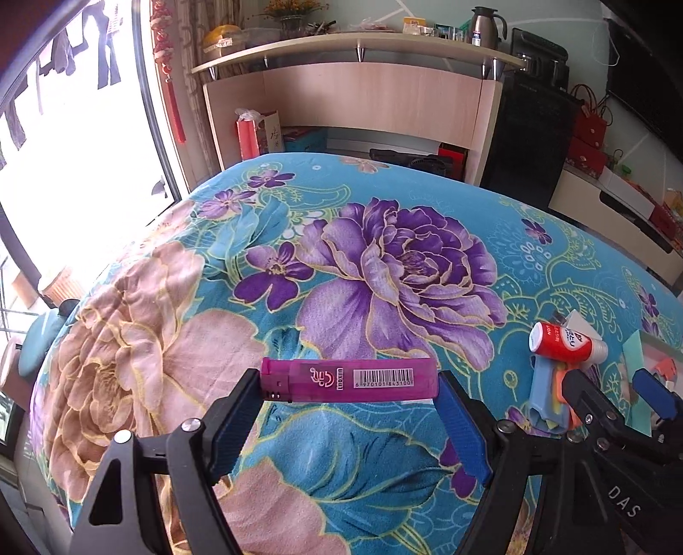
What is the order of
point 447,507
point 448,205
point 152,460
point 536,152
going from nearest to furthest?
point 152,460 → point 447,507 → point 448,205 → point 536,152

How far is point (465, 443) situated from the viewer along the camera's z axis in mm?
75

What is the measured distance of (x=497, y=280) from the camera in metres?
0.213

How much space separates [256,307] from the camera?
0.194 meters

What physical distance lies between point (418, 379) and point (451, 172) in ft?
4.417

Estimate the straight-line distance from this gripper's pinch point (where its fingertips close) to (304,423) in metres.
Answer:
0.046

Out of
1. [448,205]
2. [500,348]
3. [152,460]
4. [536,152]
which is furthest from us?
[536,152]

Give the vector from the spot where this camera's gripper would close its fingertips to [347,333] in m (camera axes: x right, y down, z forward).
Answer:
(0.001, -0.012, 0.051)

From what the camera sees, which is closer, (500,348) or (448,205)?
(500,348)

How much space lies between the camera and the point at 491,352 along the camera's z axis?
17.0cm

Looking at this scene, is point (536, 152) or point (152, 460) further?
point (536, 152)

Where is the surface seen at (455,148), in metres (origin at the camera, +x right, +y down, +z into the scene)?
(0.576, -0.809, 1.136)

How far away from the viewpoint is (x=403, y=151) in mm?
1345

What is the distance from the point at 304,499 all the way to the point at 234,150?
57.81 inches

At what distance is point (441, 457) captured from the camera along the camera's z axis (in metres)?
0.127

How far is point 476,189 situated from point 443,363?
0.279m

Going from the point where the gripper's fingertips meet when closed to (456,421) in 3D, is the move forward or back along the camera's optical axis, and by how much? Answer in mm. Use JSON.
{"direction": "back", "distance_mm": 46}

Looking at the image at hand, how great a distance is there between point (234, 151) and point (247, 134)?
0.163 meters

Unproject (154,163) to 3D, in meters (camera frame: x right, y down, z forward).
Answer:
(-1.108, -0.794, 1.055)

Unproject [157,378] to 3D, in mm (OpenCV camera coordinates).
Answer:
(-139, 57, 150)

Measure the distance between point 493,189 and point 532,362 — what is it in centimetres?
115.3

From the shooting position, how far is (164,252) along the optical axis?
221 mm

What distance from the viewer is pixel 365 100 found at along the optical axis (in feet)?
3.459

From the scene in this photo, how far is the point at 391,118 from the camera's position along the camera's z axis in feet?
3.578

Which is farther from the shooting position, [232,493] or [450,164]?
[450,164]

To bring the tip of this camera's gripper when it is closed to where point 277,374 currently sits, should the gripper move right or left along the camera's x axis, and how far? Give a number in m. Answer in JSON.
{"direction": "left", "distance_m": 0.029}

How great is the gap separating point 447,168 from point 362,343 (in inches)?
46.19
